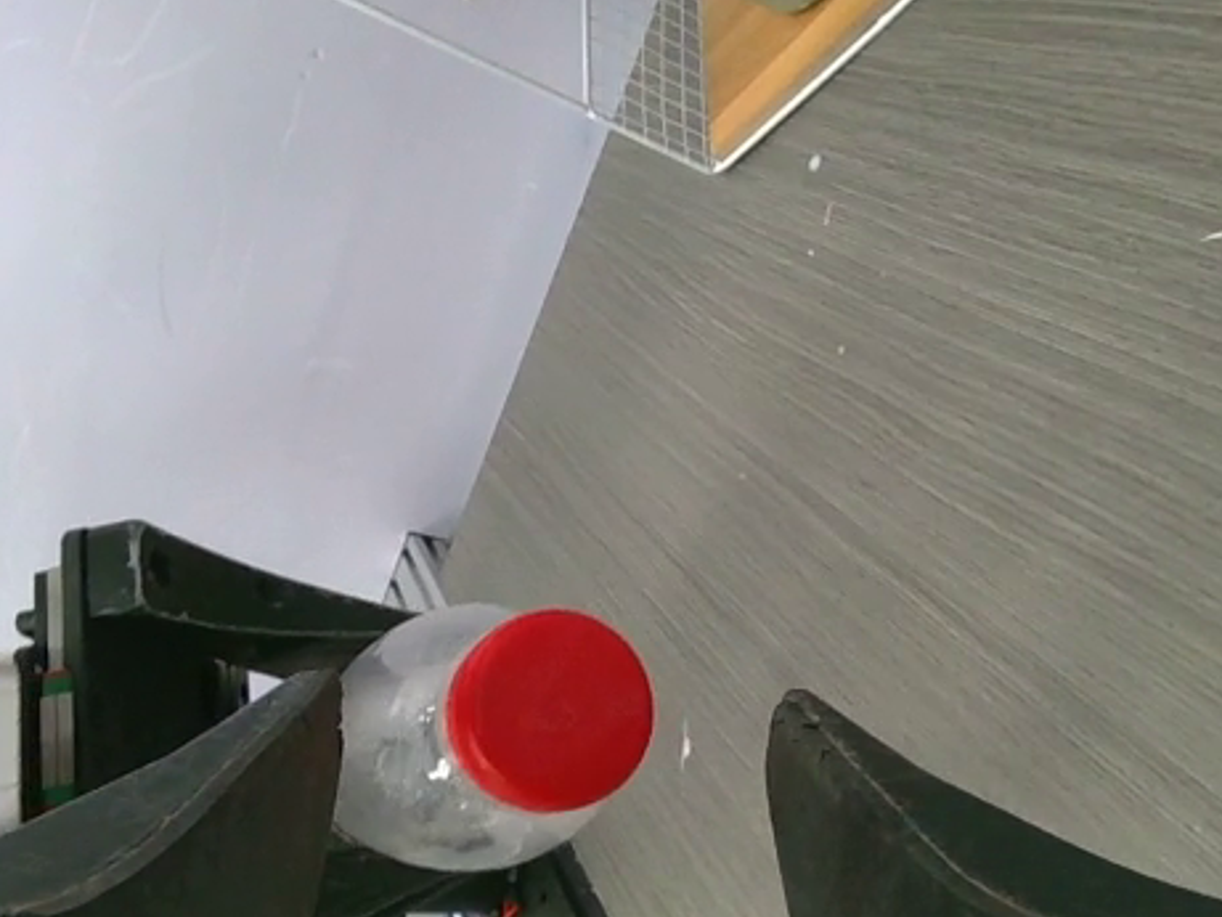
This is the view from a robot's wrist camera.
I'm wondering how far the red cap at (550, 698) is from the bottle at (491, 722). No need to be exact.
=> That's roughly 1cm.
I'm curious how wide the red cap at (550, 698) is. No need to be exact.
=> Maybe 3cm.
Could you estimate how far the bottle at (491, 722) is from the camera? No need to be exact.
=> Around 16cm.
